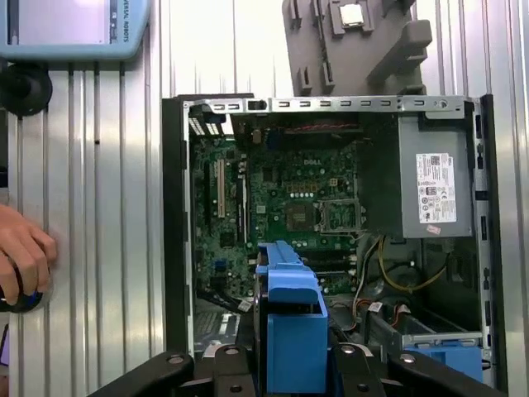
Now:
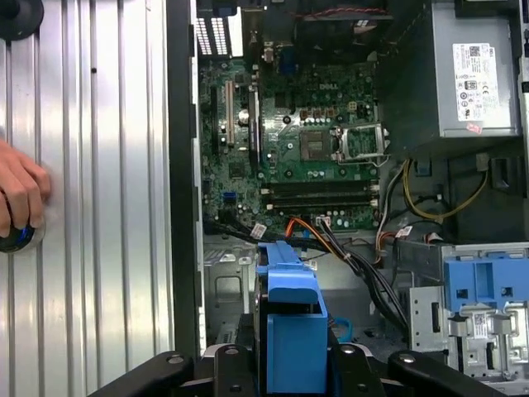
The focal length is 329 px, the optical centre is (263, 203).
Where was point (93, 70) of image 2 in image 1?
[97, 142]
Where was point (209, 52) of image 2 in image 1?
[202, 133]
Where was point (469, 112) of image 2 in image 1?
[429, 215]
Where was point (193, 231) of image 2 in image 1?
[185, 324]
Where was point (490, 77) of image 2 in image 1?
[448, 183]
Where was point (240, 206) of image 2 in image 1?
[230, 274]
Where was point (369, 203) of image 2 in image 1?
[347, 272]
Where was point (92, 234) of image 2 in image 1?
[94, 295]
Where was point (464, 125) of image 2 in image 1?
[424, 227]
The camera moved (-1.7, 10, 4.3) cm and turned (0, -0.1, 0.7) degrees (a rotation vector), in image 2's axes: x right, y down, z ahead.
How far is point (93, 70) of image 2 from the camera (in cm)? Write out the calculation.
Match in image 1: (97, 142)
Lens distortion: small
Corrected for the turn = (97, 142) rotated by (0, 0.1, -0.7) degrees = (97, 144)
Parallax in y = 144 - 70 = 74 px
Pixels from centre = 144 - 203 = -59 px
Depth = (focal length · move down - pixels from centre · move ahead) / parallax = (329 · 10 - (-59) · 4.3) / 74 = (3290 - (-253.7)) / 74 = 3543.7 / 74 = 47.9 cm
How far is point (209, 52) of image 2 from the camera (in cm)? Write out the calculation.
Match in image 1: (202, 133)
Lens distortion: small
Corrected for the turn = (202, 133) rotated by (0, 0.1, -0.7) degrees = (202, 134)
Parallax in y = 134 - 52 = 82 px
Pixels from centre = 134 - 203 = -69 px
Depth = (focal length · move down - pixels from centre · move ahead) / parallax = (329 · 10 - (-69) · 4.3) / 82 = (3290 - (-296.7)) / 82 = 3586.7 / 82 = 43.7 cm
